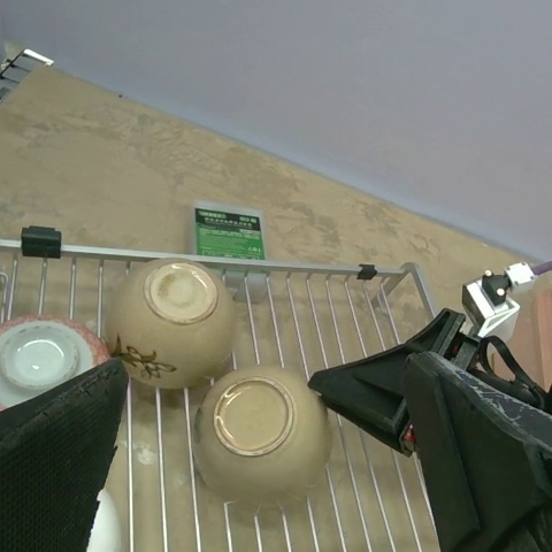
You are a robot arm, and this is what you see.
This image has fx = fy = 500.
shallower of the rack and the beige bowl near (262,431)	beige bowl
the beige bowl near (262,431) width (real) (cm)	10.4
3D dist the rack near (334,313) to the beige bowl near (262,431) (cm)	24.6
